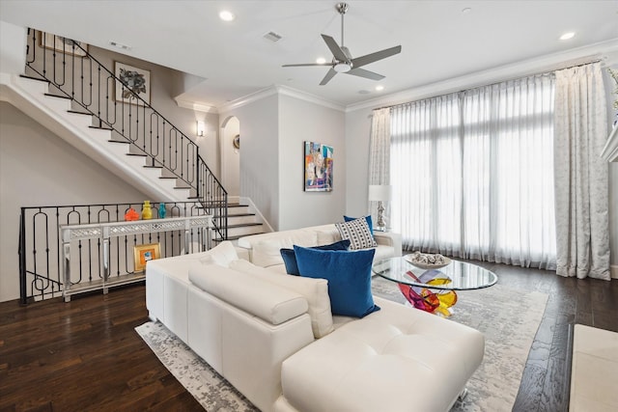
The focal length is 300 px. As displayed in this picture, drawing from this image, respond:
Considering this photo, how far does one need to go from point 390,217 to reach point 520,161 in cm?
240

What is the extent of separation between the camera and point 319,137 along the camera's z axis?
6281mm

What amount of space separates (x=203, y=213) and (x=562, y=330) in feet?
17.3

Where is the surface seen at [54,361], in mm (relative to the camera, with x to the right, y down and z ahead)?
(-1883, 1150, 2211)

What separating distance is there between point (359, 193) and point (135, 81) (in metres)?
5.19

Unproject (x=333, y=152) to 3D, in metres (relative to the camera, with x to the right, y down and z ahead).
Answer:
(0.55, -1.18, 6.64)

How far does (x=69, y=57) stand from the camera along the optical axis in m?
5.34

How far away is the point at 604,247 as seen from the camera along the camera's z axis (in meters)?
4.02

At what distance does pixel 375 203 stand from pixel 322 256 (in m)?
4.71

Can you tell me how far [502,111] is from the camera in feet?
15.8

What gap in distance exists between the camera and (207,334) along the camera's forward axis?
1.96m

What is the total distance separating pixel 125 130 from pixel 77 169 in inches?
44.6

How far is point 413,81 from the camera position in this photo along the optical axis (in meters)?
5.33

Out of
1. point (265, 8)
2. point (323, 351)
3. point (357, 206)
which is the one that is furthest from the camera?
point (357, 206)

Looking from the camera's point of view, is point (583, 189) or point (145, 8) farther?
point (583, 189)

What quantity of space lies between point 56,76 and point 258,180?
3.88m

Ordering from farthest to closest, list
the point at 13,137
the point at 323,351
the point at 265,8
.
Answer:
the point at 13,137
the point at 265,8
the point at 323,351

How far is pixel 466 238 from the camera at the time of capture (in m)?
5.19

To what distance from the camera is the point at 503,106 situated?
15.7ft

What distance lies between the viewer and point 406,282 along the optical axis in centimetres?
260

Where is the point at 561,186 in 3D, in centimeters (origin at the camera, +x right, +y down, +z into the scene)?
(359, -27, 424)

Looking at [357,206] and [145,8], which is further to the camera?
[357,206]

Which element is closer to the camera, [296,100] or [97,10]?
[97,10]
